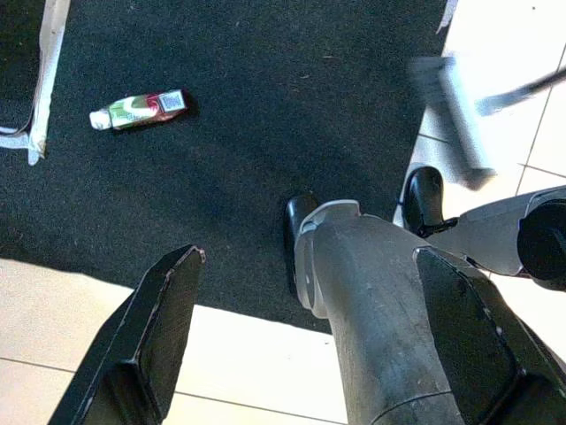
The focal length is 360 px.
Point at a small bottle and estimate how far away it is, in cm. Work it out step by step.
Pixel: (137, 108)
Edges: (89, 120), (185, 101)
Apparent size = √((185 - 89)² + (120 - 101)²) = 98 px
Actual size ≈ 16.3 cm
Depth = focal length × actual size / apparent size = 360 × 16.3 / 98 = 59.9 cm
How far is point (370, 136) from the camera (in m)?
0.648
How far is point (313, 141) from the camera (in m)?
0.636
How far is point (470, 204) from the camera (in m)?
0.686
